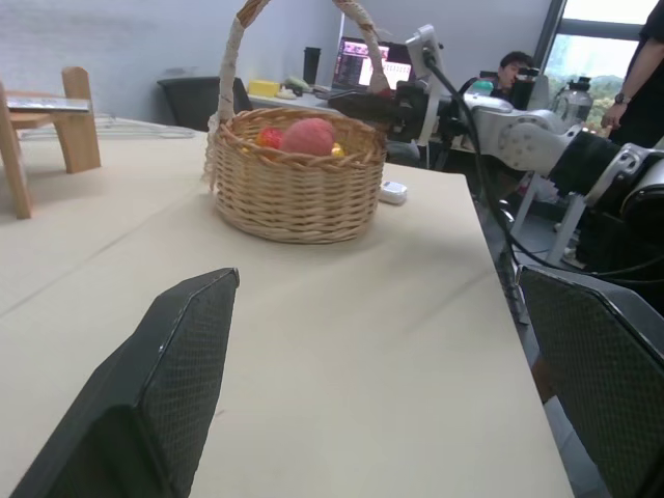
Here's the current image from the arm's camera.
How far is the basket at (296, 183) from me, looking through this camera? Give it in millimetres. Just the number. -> 371
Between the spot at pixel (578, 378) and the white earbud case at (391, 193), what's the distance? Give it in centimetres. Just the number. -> 49
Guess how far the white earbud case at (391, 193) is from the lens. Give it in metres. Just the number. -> 0.56
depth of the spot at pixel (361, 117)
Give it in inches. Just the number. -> 16
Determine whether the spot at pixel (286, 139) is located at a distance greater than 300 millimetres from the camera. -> Yep.
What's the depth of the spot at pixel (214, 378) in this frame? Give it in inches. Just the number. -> 3
